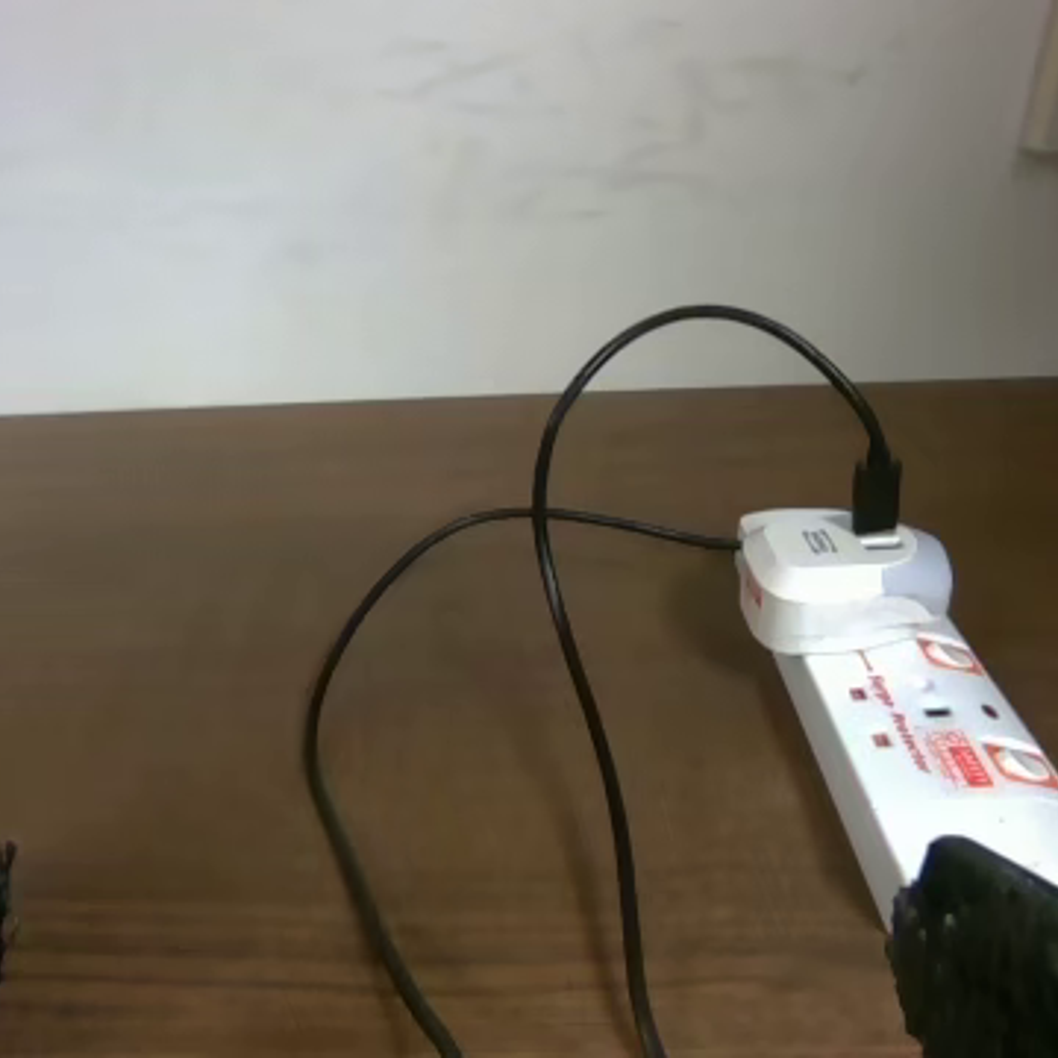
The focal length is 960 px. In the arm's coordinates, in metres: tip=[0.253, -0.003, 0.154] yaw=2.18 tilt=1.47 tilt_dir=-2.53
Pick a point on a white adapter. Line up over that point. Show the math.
White adapter: at (930, 759)
Spot straight below the gripper: below the image
Error right in the image ≈ 0.138 m
Error up in the image ≈ 0.155 m
Image right, in the arm's axes = (cos(yaw), sin(yaw)) = (cos(2.18), sin(2.18)) = (-0.572, 0.820)
Image up, in the arm's axes = (-sin(yaw), cos(yaw)) = (-0.820, -0.572)
Move = error right × image right + error up × image up = 0.138 × (-0.572, 0.820) + 0.155 × (-0.820, -0.572) = (-0.206, 0.025) m
Goal = tip + move = (0.253, -0.003) + (-0.206, 0.025) = (0.047, 0.022) m
Distance to move = √((-0.206)² + 0.025²) = 0.208 m
Already lined up (within 0.02 m)? 0.208 ≥ 0.02, so no
